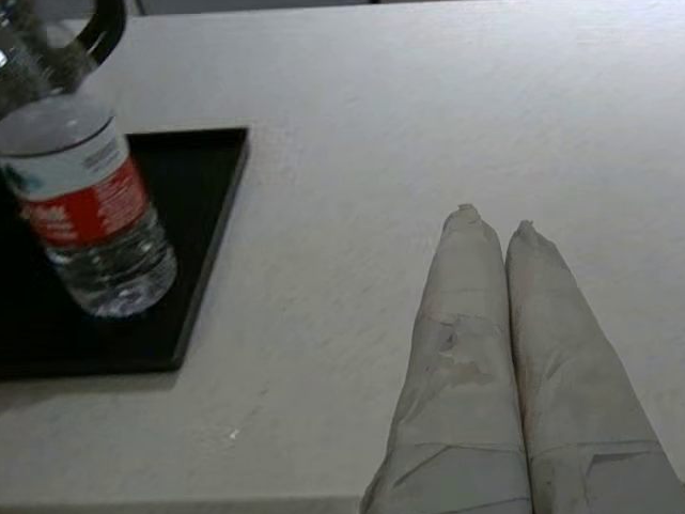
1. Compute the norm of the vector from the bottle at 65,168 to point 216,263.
Around 10.8cm, point to point.
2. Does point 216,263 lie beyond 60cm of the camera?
No
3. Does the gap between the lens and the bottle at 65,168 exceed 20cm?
Yes
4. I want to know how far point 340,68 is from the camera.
60.8cm or so.
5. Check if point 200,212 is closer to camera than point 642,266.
No
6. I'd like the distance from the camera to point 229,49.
Somewhere near 65.8cm.
